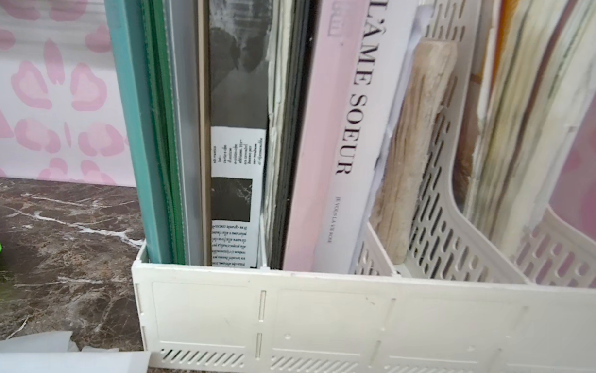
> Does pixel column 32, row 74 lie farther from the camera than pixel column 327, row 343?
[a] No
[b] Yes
b
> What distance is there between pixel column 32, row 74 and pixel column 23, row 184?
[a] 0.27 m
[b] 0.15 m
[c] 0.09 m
b
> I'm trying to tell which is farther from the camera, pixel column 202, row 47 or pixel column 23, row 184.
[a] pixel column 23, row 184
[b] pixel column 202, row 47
a
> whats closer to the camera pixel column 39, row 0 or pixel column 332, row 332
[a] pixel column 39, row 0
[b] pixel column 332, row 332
b
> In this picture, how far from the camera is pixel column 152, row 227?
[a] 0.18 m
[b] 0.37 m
a
